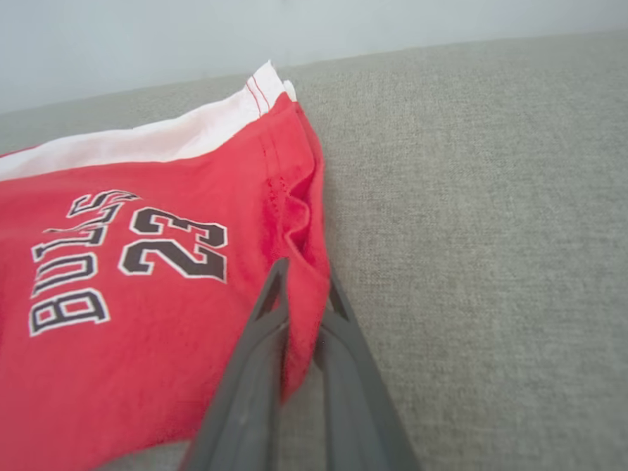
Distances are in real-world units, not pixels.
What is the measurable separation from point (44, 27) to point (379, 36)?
14.77 inches

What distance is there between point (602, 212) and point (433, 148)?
6.5 cm

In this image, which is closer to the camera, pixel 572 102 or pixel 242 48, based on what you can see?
pixel 572 102

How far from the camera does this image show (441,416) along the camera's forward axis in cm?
8.6

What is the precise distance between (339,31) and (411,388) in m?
0.372

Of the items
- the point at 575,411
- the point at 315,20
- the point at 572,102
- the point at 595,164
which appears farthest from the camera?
the point at 315,20

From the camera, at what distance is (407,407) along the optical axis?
0.294ft

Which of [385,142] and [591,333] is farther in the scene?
[385,142]

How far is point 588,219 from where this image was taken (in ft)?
0.363

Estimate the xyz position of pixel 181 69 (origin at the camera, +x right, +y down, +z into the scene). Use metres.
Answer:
(-0.154, -0.194, 0.413)

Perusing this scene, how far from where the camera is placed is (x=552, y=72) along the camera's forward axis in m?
0.166

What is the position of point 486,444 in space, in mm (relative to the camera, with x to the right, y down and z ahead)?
(43, 52, 81)

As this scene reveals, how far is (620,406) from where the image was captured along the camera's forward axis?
0.257ft

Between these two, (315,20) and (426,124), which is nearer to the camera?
(426,124)

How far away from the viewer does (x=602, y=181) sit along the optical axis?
11.8 centimetres

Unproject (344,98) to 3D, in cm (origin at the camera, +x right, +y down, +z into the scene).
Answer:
(1.7, -7.5, 19.3)

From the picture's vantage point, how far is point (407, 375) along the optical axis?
0.309 ft

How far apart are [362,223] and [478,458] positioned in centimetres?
8.1

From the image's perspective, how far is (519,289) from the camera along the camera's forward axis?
0.334 feet

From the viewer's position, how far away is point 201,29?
0.378 metres

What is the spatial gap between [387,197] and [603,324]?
0.079 m

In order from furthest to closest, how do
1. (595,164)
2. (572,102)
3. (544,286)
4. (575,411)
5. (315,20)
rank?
1. (315,20)
2. (572,102)
3. (595,164)
4. (544,286)
5. (575,411)

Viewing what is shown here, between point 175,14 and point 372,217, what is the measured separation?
366 mm
